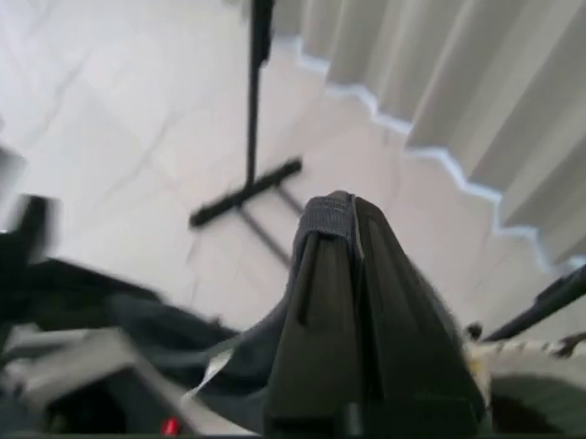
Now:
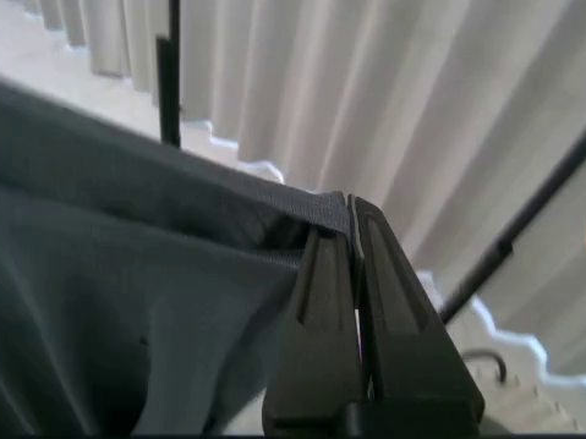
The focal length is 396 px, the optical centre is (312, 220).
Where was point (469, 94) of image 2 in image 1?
out of view
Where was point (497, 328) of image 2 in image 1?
out of view
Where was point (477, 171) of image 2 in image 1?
out of view
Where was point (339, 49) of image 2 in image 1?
out of view
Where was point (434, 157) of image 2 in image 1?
[574, 85]
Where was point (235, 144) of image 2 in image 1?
[325, 67]
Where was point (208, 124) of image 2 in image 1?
[299, 39]
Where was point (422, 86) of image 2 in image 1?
out of view
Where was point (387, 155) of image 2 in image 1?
[508, 82]
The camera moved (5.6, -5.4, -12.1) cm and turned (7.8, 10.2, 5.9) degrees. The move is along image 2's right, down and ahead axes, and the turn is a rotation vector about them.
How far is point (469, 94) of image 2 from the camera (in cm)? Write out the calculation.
Same point in image 1: out of view, so can't triangulate
Depth by eye ≈ 108.5 cm
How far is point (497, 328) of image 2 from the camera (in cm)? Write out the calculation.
Same point in image 1: out of view, so can't triangulate
Depth by eye ≈ 138.8 cm
